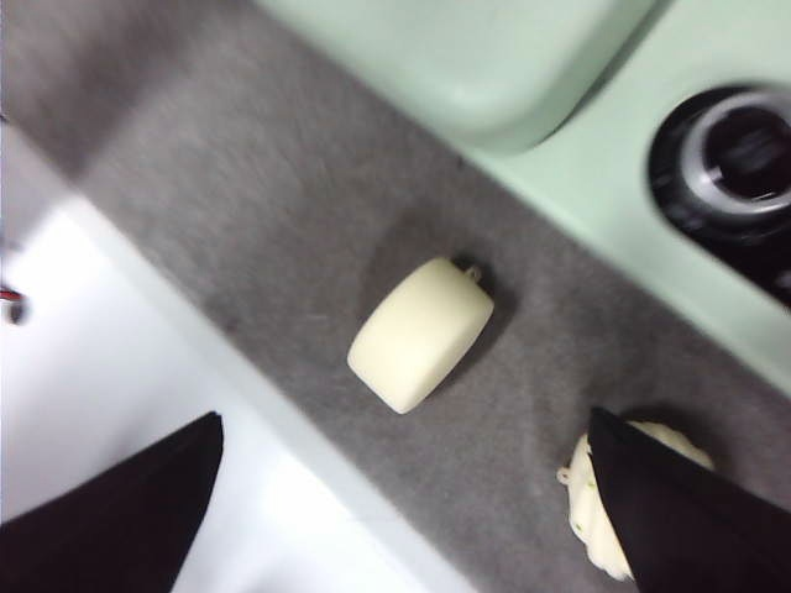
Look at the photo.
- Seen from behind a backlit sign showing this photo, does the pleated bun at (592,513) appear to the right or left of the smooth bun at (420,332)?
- left
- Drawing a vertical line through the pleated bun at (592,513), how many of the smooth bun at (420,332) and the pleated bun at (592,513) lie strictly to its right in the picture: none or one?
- none
